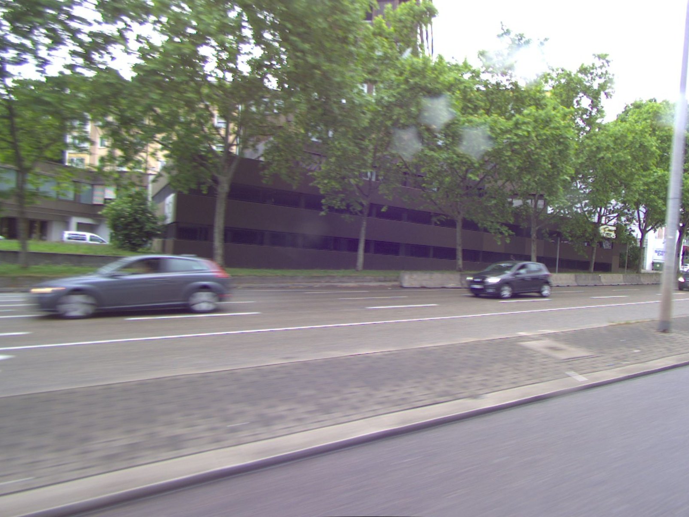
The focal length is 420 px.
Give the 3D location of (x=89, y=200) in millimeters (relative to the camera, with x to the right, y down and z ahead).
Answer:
(-24106, -5314, 42210)

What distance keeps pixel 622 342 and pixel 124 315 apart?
10.3 metres

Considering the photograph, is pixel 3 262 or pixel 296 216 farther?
pixel 296 216

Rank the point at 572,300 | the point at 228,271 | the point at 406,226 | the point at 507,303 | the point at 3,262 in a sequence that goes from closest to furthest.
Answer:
the point at 228,271 < the point at 507,303 < the point at 572,300 < the point at 3,262 < the point at 406,226

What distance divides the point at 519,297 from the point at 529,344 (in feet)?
32.7

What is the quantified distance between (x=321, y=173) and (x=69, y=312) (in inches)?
595

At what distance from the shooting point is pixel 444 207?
34.9 m

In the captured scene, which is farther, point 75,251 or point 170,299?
point 75,251

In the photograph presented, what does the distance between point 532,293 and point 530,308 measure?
266 inches

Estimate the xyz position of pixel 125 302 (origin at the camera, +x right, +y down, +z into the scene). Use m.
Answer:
(-5.07, 0.99, 10.24)

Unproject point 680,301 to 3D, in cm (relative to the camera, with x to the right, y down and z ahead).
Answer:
(1282, 158, 1529)

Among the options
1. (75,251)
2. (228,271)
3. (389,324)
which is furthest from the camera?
(75,251)

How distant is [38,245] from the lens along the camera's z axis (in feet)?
76.2

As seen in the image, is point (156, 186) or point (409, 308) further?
point (156, 186)

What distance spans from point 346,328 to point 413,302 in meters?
5.95

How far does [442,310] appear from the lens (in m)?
11.3

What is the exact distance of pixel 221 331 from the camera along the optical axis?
7.70 meters

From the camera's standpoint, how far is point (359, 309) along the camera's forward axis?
11300 mm

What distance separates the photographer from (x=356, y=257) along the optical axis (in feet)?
81.6

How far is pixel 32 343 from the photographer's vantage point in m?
6.61

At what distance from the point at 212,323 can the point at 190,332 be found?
3.71 ft

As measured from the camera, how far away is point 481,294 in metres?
16.9

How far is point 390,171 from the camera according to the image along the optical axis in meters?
24.0
